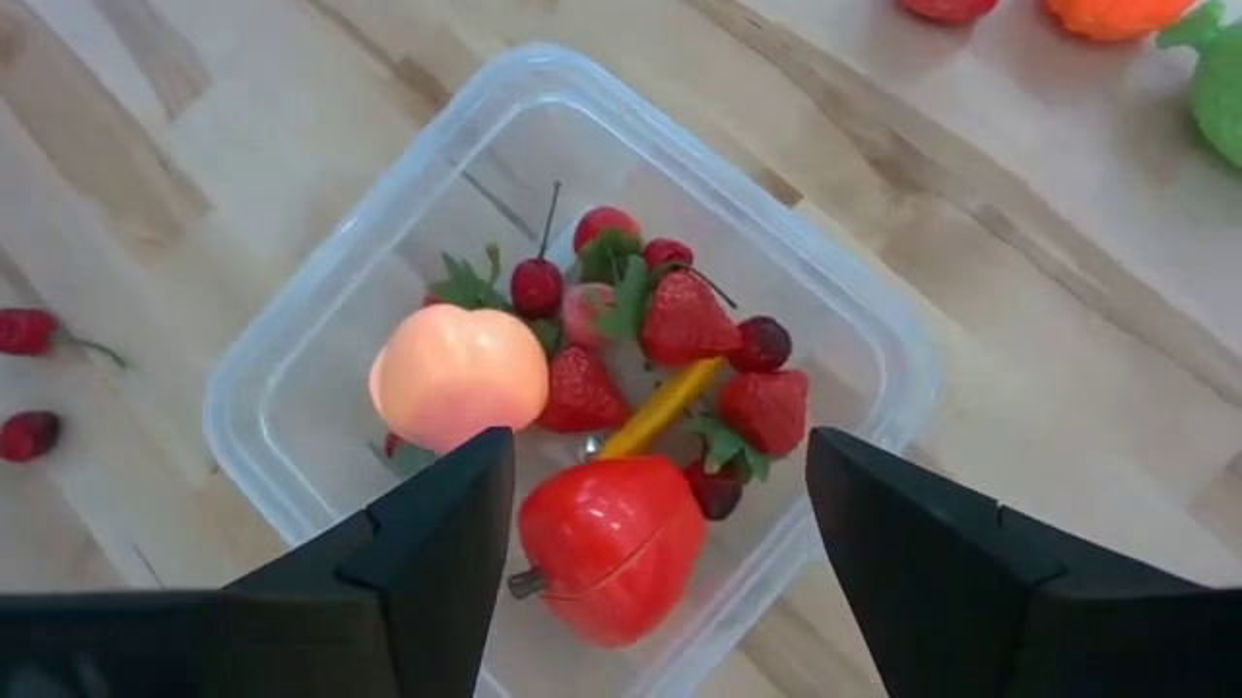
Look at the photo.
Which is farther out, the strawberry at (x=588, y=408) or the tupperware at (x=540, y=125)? The tupperware.
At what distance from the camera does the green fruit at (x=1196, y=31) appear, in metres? 0.224 m.
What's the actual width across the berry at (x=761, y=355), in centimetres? 1.8 cm.
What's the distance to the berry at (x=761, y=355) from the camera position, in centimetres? 22.3 cm.
